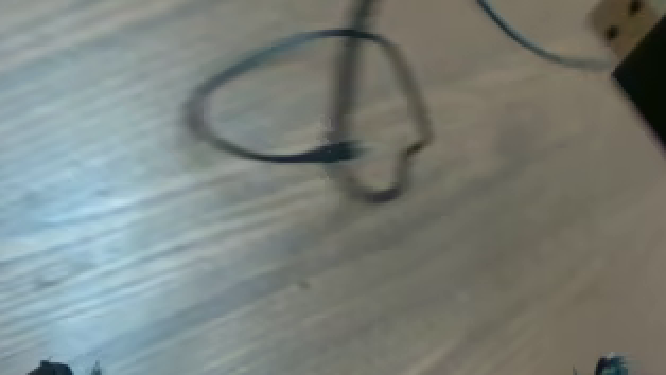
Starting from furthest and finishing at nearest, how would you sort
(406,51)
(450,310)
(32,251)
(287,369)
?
(406,51) > (450,310) > (287,369) > (32,251)

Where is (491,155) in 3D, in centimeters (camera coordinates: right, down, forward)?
(11.4, -2.3, 49.7)

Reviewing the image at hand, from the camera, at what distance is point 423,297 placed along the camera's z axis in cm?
45.0

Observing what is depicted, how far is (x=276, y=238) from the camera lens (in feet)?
1.37

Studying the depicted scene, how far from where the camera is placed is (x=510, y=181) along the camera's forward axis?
499 mm

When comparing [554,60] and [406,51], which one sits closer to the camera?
[406,51]

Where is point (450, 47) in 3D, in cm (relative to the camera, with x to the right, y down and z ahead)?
(8.7, -10.3, 50.4)

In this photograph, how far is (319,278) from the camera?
422mm

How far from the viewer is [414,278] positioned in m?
0.45

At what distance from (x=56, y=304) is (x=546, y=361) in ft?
1.05

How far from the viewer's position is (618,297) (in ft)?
1.70

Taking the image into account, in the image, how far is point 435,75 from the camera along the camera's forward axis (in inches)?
19.39

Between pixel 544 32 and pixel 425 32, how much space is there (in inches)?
4.54

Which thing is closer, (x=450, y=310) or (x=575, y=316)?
(x=450, y=310)

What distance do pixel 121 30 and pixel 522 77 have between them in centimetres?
29.7

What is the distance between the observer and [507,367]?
0.46 m

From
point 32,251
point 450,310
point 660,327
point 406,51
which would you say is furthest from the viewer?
point 660,327

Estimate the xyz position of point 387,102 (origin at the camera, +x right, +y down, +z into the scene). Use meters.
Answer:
(0.037, -0.058, 0.470)

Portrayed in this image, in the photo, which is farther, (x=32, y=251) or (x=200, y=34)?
(x=200, y=34)

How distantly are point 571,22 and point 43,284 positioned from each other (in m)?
0.44

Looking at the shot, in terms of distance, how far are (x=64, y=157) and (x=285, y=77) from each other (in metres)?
0.14

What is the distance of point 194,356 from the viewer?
38.2cm

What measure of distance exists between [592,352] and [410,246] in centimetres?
16.4
